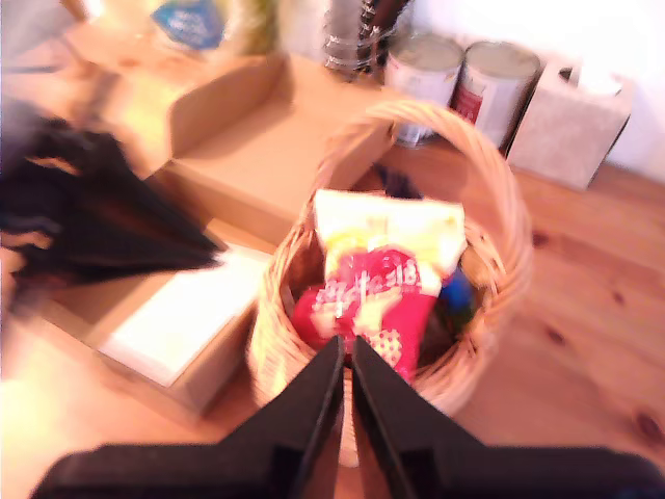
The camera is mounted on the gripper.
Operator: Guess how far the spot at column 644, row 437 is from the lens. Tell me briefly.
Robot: Roughly 419 mm.
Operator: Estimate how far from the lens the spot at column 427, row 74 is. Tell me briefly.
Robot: Its depth is about 607 mm.
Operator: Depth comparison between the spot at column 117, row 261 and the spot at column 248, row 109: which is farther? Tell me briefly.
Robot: I think the spot at column 248, row 109.
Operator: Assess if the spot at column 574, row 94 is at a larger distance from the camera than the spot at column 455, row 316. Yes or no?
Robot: yes
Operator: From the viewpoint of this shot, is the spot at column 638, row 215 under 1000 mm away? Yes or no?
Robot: yes
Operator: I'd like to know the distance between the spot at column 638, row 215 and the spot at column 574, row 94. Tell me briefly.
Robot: ~185 mm
